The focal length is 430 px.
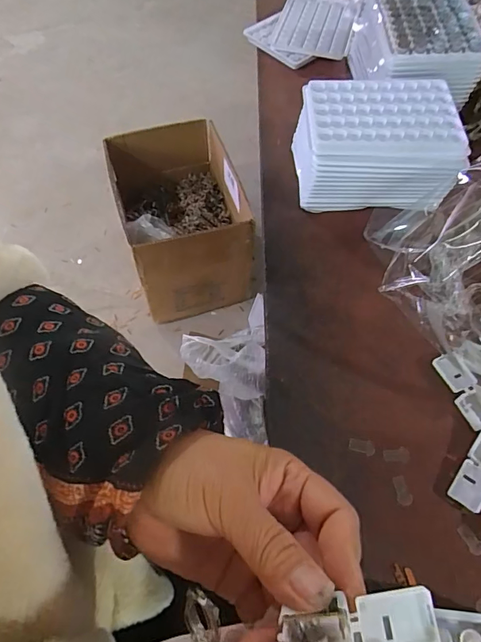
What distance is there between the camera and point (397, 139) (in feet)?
1.120

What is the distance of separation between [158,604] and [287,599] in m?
0.217

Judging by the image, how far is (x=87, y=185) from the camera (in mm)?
1416

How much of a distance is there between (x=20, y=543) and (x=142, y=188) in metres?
1.115

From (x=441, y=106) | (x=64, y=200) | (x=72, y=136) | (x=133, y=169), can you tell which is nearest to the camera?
(x=441, y=106)

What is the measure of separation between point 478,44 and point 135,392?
0.430 m

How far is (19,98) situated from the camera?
5.520 feet

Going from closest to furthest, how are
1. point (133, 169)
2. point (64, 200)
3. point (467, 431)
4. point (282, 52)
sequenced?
point (467, 431) < point (282, 52) < point (133, 169) < point (64, 200)

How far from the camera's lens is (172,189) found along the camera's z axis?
1259 mm

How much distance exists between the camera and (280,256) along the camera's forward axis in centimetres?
37.0

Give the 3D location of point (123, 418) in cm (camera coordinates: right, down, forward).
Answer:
(-5.9, 4.9, 21.7)

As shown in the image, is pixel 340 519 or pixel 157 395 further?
pixel 157 395

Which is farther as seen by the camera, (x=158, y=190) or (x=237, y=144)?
(x=237, y=144)

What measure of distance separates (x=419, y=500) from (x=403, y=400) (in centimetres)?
6.7

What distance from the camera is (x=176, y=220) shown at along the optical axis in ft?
3.814

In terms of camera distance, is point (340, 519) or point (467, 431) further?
point (467, 431)

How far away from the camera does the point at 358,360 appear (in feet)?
1.066

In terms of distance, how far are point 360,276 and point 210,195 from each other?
89.2 cm

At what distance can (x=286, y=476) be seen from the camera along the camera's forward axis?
8.47 inches

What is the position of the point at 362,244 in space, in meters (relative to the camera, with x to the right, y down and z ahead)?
(0.108, -0.067, 0.372)

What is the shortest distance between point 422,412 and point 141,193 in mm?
1062

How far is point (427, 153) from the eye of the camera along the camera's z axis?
33.6cm

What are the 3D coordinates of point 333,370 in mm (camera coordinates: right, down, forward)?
(70, 37, 322)
